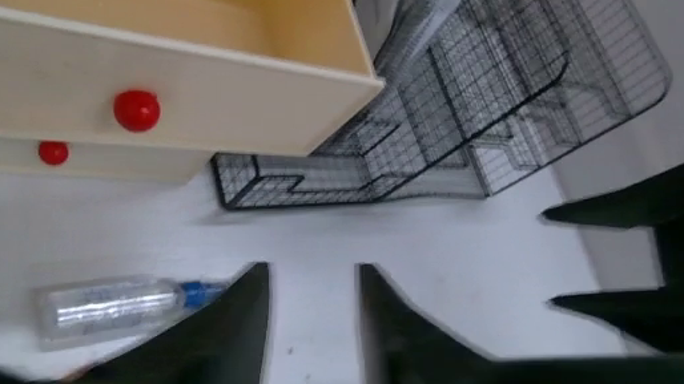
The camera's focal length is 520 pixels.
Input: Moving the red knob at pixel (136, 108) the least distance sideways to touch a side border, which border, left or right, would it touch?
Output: left
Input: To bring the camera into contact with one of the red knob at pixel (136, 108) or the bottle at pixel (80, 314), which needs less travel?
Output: the red knob
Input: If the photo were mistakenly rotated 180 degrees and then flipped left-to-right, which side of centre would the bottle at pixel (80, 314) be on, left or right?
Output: left
